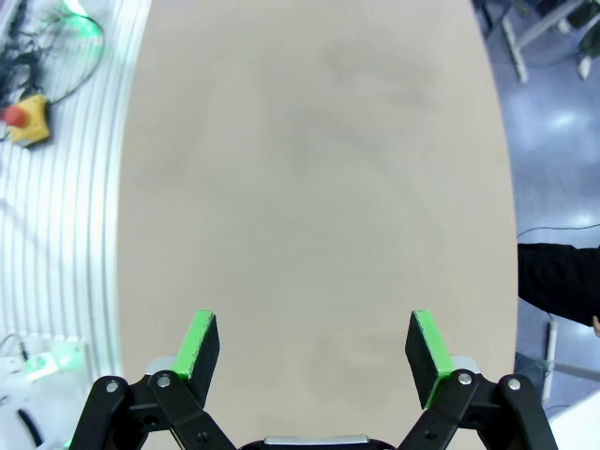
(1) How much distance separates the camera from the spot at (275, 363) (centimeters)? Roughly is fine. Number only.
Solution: 40
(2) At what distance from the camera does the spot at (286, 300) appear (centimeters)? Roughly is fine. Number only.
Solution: 41
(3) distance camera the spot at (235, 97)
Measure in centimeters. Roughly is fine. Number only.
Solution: 42
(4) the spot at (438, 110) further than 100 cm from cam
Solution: No
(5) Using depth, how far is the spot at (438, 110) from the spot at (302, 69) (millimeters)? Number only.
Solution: 218
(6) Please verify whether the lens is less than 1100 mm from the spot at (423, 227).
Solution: Yes
